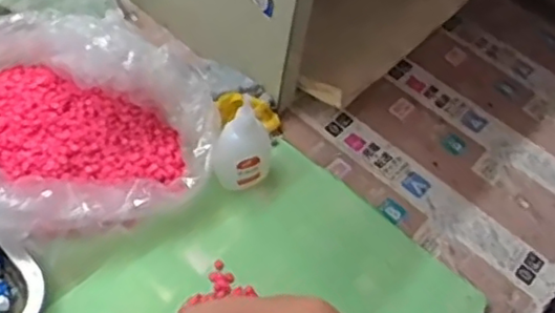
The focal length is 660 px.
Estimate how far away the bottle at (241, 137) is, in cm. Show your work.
Edge pixels: (245, 96), (244, 189)
True size ≈ 7.0 cm
Apparent size = √((245 - 244)² + (189 - 96)²) = 93 px
Distance from the camera = focal length · true size / apparent size = 660 · 7.0 / 93 = 49.7 cm
